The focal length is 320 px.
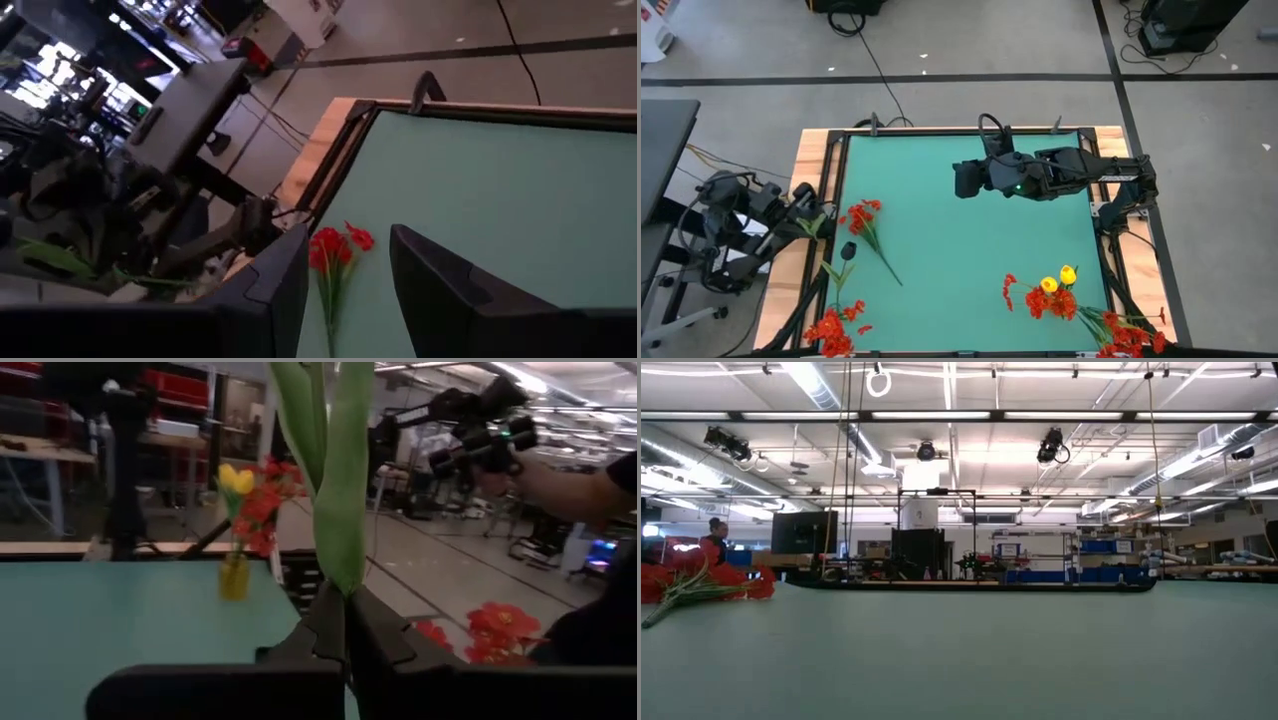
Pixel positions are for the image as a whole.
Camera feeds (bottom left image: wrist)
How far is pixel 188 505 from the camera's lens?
3526mm

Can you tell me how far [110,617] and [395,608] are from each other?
227.1 cm

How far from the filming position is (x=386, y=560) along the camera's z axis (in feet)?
11.682

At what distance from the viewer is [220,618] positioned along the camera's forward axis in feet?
2.292

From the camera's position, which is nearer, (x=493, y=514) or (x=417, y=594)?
(x=417, y=594)

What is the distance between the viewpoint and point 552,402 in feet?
14.376

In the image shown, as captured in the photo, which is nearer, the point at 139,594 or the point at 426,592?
the point at 139,594

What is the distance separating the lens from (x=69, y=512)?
3.227 m

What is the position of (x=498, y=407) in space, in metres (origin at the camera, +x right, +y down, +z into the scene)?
(0.383, -0.295, 0.688)

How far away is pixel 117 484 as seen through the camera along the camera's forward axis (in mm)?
700

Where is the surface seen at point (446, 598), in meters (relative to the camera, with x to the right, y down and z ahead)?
(1.148, 0.495, 2.932)

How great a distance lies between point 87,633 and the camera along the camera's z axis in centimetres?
58.3

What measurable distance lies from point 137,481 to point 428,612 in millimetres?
2410

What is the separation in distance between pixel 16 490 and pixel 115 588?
3081 millimetres

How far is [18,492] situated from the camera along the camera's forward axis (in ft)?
9.242

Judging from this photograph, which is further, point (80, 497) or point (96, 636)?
point (80, 497)

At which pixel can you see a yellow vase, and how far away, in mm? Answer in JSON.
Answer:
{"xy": [235, 576], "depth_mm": 757}

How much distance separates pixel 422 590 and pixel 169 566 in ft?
8.265
